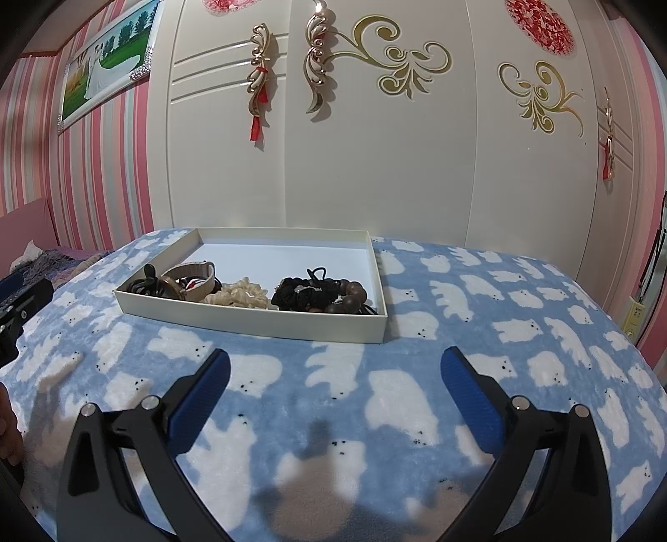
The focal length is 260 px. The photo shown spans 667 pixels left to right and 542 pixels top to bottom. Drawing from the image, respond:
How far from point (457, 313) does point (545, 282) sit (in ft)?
0.812

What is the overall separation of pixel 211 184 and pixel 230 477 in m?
0.560

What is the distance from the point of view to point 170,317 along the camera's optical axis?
23.9 cm

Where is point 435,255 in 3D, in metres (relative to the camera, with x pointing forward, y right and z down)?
(0.436, 0.183, -0.033)

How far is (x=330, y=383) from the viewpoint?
0.193 meters

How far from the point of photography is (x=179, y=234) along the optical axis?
0.499m

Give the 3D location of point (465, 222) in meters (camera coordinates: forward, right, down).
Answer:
(0.501, 0.288, -0.111)

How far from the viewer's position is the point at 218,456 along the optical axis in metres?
0.124

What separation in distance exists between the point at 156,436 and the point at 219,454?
110 millimetres

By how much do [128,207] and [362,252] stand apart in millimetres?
1556

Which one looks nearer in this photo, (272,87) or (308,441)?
(308,441)

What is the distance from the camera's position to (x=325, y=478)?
119 mm

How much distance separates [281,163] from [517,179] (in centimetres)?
51.9

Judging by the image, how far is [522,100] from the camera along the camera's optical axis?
35.3 centimetres

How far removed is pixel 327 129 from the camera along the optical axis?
0.440 metres

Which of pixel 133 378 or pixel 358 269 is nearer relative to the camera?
pixel 133 378

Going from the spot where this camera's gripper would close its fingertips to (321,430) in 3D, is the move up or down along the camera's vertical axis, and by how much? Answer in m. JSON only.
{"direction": "down", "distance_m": 0.072}

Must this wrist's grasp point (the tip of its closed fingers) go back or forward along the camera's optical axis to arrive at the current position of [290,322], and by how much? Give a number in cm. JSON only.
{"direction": "forward", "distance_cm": 10.1}

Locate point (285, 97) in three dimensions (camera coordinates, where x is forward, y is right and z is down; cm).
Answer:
(41.6, -9.7, -35.1)

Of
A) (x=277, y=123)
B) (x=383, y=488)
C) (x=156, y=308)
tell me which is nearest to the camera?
(x=383, y=488)

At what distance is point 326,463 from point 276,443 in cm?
3.6

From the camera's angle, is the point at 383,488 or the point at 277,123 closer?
the point at 383,488

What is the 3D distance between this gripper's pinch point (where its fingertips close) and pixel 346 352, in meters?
0.105

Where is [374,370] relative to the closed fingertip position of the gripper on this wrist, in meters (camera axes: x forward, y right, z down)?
(0.078, 0.034, 0.046)

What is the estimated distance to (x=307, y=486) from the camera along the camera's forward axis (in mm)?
113

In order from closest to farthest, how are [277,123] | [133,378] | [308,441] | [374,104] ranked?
[308,441] < [133,378] < [374,104] < [277,123]

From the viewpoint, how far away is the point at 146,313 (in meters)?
0.241
